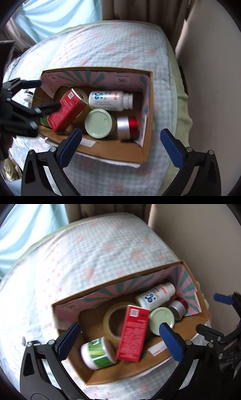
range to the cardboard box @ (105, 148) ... 6 inches
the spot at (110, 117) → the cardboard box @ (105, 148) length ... 3 inches
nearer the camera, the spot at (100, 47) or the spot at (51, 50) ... The spot at (100, 47)
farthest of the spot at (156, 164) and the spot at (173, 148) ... The spot at (156, 164)
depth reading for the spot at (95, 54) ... 12 inches
